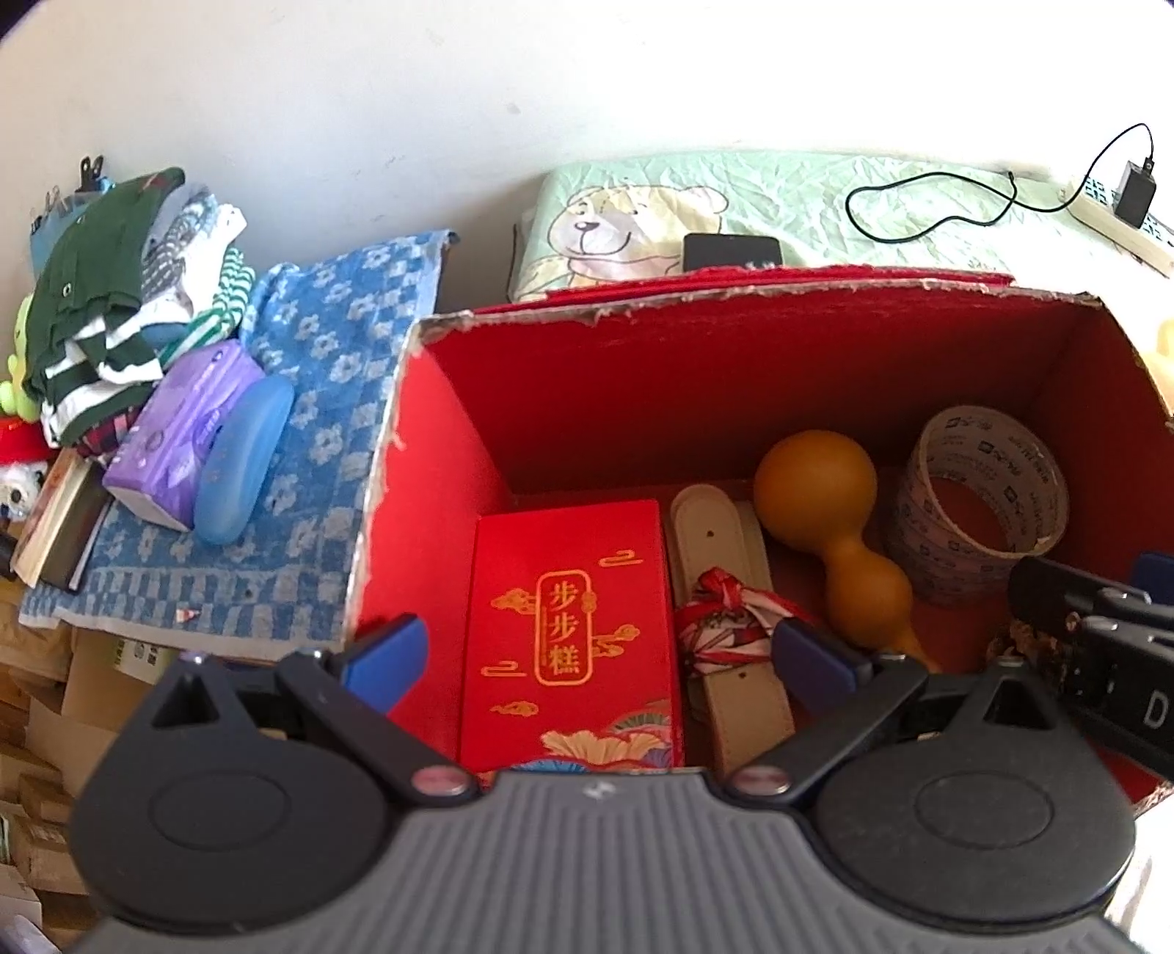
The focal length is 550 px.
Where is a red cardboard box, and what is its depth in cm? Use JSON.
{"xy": [569, 650], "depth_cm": 20.3}
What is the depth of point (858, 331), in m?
0.19
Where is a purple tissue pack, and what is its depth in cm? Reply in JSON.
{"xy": [156, 465], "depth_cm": 30.6}
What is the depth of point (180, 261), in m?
0.36
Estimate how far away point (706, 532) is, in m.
0.23
